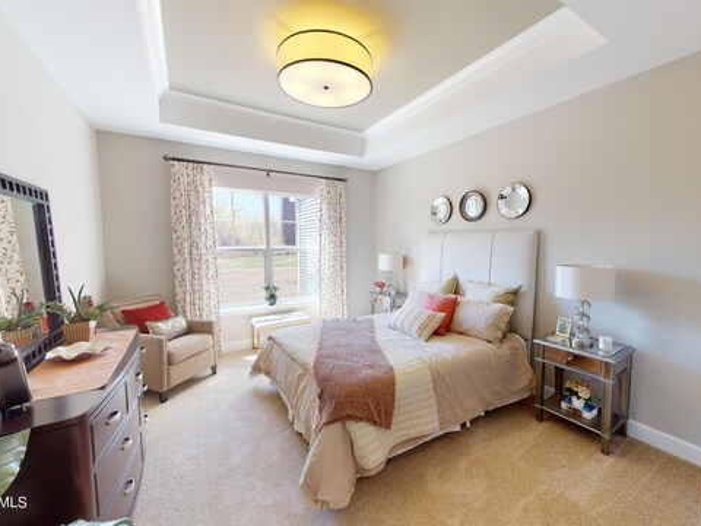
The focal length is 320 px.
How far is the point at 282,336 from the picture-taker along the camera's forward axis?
2.85 m

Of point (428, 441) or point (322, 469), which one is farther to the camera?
point (428, 441)

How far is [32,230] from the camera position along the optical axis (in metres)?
1.88

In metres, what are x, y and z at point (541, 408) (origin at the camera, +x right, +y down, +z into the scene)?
(1.52, 1.15, 2.41)

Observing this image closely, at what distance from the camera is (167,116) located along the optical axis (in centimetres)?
311

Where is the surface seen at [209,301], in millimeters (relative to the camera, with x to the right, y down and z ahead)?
(-1661, 462, 3919)

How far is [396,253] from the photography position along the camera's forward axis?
4484 mm

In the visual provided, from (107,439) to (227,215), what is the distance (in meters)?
3.17

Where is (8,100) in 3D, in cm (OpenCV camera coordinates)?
(-166, -79, 166)

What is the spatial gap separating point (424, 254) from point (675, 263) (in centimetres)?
234

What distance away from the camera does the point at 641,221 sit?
6.88 ft

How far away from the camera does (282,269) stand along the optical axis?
15.3ft

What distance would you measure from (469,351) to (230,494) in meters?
1.80

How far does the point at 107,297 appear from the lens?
3.43 metres

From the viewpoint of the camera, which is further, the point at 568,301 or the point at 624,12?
the point at 568,301

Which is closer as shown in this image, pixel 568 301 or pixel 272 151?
pixel 568 301

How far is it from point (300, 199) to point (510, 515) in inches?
160

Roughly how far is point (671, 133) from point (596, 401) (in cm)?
196

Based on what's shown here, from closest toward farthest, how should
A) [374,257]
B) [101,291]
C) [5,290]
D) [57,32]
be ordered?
[5,290]
[57,32]
[101,291]
[374,257]

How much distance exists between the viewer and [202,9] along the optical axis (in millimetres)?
1949

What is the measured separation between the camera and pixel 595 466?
1.92 metres

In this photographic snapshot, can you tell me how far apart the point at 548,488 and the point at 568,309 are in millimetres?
1381

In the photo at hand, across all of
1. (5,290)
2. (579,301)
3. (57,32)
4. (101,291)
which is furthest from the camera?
(101,291)
